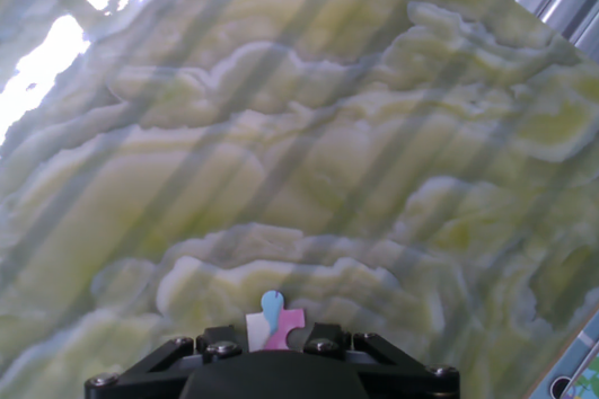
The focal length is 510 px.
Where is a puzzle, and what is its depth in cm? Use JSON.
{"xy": [272, 324], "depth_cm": 26.2}
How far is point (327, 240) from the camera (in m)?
0.265
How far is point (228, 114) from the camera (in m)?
0.266
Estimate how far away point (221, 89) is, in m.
0.266
